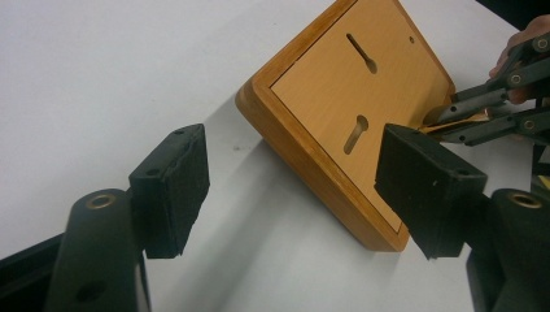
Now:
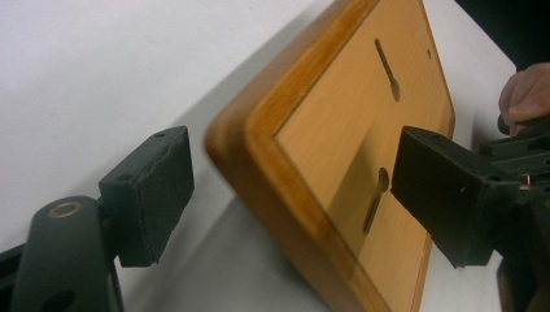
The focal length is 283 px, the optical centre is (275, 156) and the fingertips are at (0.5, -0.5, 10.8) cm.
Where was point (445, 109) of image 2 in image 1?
[438, 80]
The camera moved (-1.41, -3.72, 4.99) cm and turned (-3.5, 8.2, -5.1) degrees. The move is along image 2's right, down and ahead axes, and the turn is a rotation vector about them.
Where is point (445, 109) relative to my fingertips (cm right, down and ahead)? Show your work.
Match in image 1: (438, 80)
Lens distortion: small
Without the rotation = (438, 80) rotated by (3.5, -8.2, 5.1) degrees = (396, 80)
Disparity in x = 396 - 445 = -49 px
Pixels from centre = 396 - 275 = 121 px
Depth = (focal length × move right - pixels from centre × move ahead) / disparity = (283 × (-1.41) - 121 × 4.99) / (-49) = (-399.03 - 603.79) / (-49) = -1002.82 / (-49) = 20.5 cm
Right of the camera = (x - centre x) × depth / focal length = (445 - 275) × 20.5 / 283 = 12.3 cm
Down from the camera = (y - centre y) × depth / focal length = (109 - 156) × 20.5 / 283 = -3.4 cm
From the fingertips = (right, down, depth) - fingertips = (12.3, -3.4, 20.5) - (0.5, -0.5, 10.8) = (11.8, -2.9, 9.7) cm
Between the fingers? no
